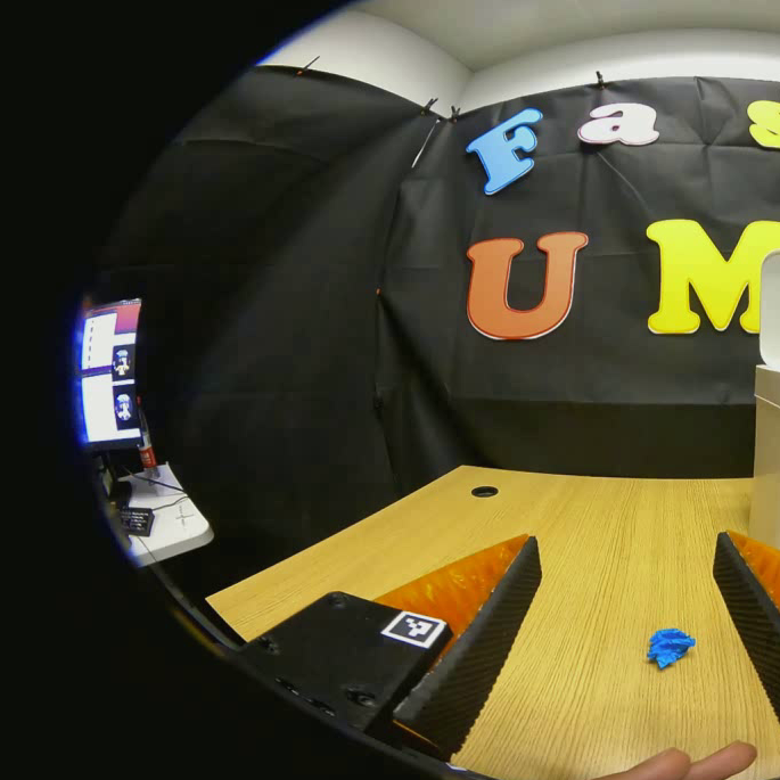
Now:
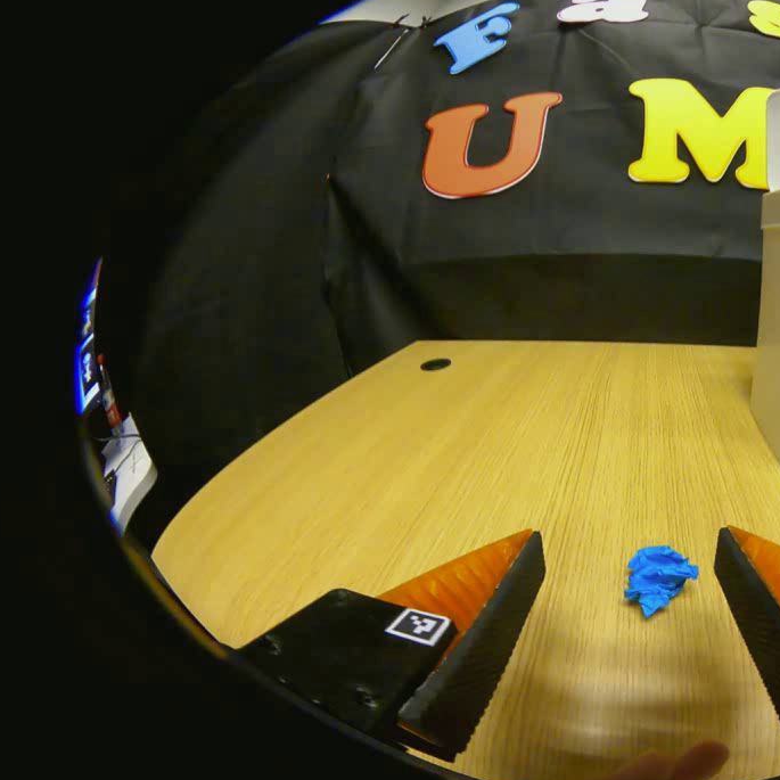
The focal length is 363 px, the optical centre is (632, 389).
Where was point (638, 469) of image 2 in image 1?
[658, 586]
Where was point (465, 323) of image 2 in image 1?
[506, 454]
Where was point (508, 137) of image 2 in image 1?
[542, 280]
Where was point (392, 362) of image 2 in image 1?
[442, 485]
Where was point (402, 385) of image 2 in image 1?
[453, 507]
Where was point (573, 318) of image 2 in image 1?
[602, 454]
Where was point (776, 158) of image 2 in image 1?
[766, 320]
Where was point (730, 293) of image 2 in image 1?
[735, 434]
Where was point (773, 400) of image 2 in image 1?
[763, 531]
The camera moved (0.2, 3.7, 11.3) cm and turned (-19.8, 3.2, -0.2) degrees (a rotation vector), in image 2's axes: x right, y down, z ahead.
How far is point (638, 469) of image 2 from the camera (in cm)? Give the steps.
In image 1: (658, 586)
Lens distortion: too large to triangulate
Depth ≈ 29.0 cm
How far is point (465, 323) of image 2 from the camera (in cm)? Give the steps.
In image 1: (506, 454)
Lens distortion: too large to triangulate
Depth ≈ 64.0 cm
